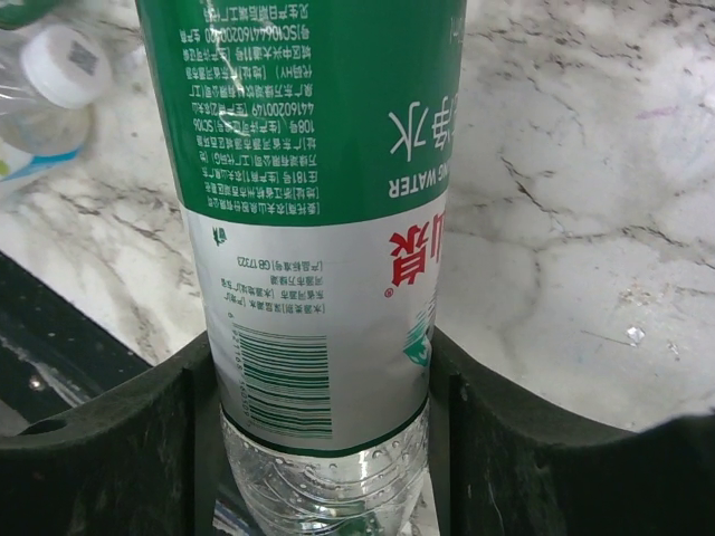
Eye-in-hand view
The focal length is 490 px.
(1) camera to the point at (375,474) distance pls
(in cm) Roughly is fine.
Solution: about 11 cm
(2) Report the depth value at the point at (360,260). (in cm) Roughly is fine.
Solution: about 9 cm
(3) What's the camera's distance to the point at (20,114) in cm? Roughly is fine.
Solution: about 20 cm
